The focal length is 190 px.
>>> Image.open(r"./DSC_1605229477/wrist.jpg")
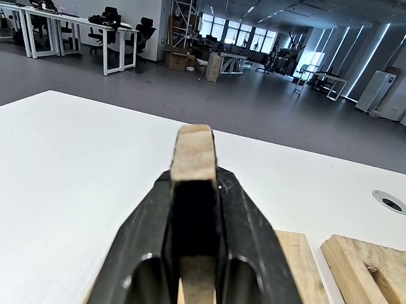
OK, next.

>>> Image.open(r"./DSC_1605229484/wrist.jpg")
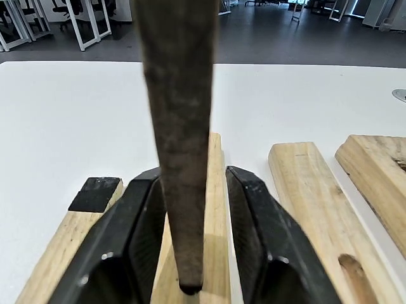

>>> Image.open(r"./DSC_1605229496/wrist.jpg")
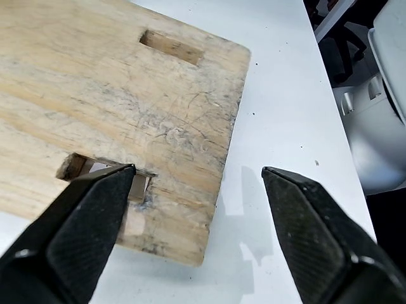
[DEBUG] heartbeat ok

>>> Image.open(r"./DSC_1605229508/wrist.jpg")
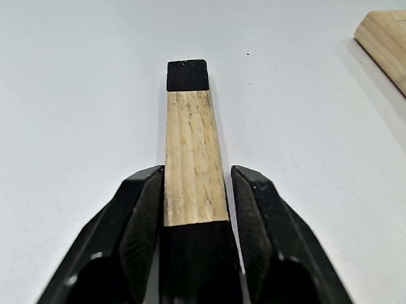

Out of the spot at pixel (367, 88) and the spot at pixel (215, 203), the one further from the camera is the spot at pixel (367, 88).
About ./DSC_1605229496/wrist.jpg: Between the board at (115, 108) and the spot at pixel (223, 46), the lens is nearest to the board at (115, 108).
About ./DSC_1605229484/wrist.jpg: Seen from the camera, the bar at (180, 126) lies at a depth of 39 mm.
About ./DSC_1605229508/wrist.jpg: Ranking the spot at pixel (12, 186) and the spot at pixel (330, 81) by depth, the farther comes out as the spot at pixel (330, 81).
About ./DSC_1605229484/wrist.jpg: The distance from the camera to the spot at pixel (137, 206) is 63 mm.
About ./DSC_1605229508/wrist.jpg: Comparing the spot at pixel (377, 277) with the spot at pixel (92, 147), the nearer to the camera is the spot at pixel (377, 277).
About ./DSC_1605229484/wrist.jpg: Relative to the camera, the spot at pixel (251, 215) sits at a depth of 61 mm.
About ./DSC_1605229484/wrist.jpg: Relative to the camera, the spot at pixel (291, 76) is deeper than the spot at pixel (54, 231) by 198 mm.
